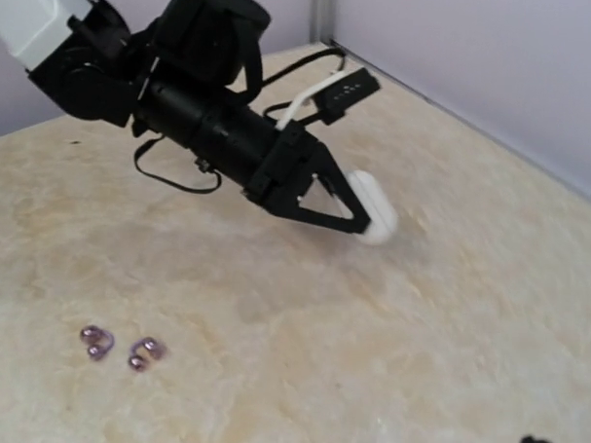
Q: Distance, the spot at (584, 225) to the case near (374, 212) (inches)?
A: 11.4 in
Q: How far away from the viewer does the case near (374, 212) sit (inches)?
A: 16.6 in
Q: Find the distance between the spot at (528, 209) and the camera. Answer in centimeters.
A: 54.8 cm
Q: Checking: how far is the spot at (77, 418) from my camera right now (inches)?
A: 13.7 in
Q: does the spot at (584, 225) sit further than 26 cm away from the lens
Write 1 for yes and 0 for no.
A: 1
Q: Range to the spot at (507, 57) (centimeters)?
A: 63.2 cm
